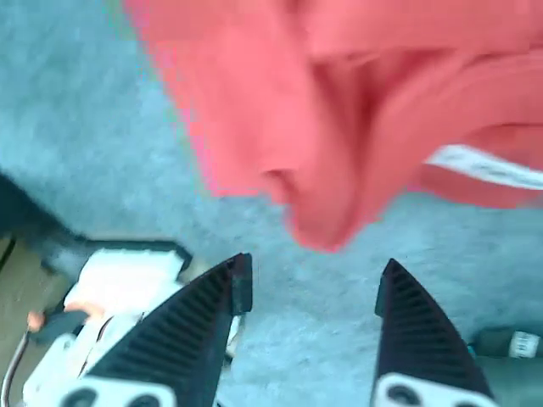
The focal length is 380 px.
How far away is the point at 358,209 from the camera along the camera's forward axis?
191 millimetres

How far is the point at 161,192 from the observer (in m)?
0.202

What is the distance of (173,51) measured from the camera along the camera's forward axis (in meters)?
0.158

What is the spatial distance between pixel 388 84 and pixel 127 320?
0.201 meters

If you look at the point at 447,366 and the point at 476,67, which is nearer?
the point at 447,366

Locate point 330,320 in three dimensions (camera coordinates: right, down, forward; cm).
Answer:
(3.2, 7.5, 24.5)

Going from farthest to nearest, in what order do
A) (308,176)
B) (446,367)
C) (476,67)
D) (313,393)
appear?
(313,393)
(308,176)
(476,67)
(446,367)

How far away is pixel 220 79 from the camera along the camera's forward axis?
16.2cm

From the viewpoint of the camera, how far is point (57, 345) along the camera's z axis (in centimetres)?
24.0

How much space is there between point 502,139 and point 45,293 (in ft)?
0.931

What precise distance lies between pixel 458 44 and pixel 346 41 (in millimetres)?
41

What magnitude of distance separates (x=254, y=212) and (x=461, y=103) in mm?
109

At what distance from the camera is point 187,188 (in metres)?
0.198

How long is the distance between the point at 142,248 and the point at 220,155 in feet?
0.275

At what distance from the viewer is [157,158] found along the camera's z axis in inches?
7.48

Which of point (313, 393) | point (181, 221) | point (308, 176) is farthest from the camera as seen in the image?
point (313, 393)

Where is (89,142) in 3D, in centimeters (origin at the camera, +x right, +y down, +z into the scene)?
(-9.4, -3.1, 19.0)

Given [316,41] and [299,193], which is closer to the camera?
[316,41]

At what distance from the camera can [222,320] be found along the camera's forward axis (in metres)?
0.107

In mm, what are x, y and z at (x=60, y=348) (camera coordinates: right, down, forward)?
(-137, 90, 239)

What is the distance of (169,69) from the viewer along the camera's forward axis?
0.533 ft

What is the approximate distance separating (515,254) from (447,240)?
3.5 cm

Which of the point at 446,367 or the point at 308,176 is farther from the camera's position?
the point at 308,176
